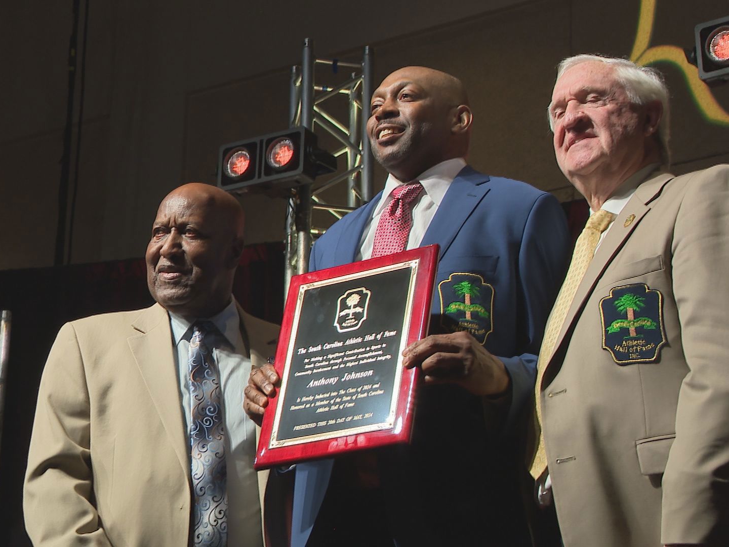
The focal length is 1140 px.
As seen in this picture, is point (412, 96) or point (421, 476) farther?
point (412, 96)

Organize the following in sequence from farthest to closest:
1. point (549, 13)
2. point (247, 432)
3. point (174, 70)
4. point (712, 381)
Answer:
point (174, 70) > point (549, 13) > point (247, 432) > point (712, 381)

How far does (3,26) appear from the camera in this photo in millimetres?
8675

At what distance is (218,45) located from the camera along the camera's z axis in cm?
818

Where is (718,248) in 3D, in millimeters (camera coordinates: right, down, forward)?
(595, -42, 1926)

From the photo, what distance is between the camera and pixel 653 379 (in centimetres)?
195

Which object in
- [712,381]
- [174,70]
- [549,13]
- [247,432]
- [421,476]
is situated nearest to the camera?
[712,381]

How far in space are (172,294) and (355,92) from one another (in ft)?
9.95

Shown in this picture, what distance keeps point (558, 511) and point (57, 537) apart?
1.12m

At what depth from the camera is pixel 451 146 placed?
104 inches

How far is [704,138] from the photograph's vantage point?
20.9ft

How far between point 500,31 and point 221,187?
2631 mm

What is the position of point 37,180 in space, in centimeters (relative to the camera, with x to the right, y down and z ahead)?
(-245, -69, 851)

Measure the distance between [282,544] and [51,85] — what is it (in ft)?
22.1

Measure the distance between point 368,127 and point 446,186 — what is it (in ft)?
0.88

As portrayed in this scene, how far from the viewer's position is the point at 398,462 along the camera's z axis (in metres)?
2.20

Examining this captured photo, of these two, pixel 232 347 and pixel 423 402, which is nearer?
pixel 423 402

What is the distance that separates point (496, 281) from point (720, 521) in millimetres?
736

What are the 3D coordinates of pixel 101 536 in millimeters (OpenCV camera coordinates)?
(-571, 571, 2471)

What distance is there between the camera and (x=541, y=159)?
6906 mm

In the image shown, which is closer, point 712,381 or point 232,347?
point 712,381

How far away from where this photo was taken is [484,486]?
7.20 ft

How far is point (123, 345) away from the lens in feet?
9.04
